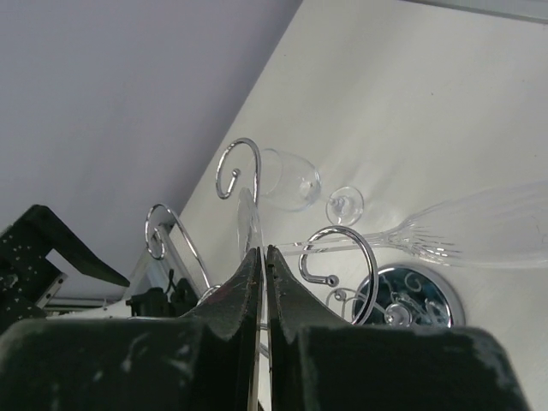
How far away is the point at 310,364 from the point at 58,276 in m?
0.43

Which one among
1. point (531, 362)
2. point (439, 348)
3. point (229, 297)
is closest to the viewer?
point (439, 348)

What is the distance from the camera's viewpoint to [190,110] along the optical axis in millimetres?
815

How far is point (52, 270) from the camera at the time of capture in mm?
370

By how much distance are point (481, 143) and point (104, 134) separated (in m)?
0.72

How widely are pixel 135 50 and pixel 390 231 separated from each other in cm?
61.1

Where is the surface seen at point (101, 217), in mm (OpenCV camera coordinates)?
(-437, 24, 844)

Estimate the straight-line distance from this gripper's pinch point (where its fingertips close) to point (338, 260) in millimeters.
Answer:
411

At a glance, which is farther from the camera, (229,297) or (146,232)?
(146,232)

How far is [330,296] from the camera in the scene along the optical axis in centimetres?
53.2

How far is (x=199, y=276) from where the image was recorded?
2.556 ft

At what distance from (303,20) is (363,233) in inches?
19.87

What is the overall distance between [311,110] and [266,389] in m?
0.61

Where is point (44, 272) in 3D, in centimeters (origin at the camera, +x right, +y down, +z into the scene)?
(-25.0, 7.0, 36.1)

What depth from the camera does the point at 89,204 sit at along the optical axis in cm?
80.8

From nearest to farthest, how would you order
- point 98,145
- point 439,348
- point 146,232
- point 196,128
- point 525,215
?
point 439,348, point 525,215, point 98,145, point 196,128, point 146,232

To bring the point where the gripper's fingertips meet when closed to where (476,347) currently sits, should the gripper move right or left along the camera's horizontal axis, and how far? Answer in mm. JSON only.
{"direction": "right", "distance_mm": 24}

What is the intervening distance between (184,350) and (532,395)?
463mm

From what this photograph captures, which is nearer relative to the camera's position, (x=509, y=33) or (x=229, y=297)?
(x=229, y=297)

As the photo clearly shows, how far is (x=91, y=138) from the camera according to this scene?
2.391ft

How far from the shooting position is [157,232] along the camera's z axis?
939 millimetres

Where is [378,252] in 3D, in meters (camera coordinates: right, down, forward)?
(0.156, 0.065, 0.499)

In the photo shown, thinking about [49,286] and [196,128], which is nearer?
[49,286]

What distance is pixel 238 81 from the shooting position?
0.84m

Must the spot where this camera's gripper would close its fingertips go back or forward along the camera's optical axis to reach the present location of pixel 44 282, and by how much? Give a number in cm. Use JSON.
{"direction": "forward", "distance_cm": 21.2}

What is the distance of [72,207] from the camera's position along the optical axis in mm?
791

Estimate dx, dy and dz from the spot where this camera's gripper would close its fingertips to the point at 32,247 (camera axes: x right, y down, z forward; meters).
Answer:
(-0.253, 0.021, 0.204)
